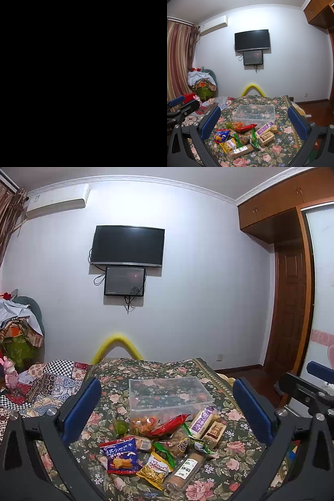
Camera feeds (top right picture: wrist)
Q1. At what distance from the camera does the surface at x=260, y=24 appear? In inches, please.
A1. roughly 54.3 inches

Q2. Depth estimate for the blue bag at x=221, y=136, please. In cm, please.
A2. roughly 32.3 centimeters

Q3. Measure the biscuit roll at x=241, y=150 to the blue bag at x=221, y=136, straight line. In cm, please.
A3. roughly 13.9 centimeters

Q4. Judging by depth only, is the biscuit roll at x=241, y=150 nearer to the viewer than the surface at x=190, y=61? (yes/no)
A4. yes

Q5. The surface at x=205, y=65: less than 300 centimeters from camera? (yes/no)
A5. yes

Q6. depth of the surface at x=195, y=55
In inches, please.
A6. roughly 73.0 inches

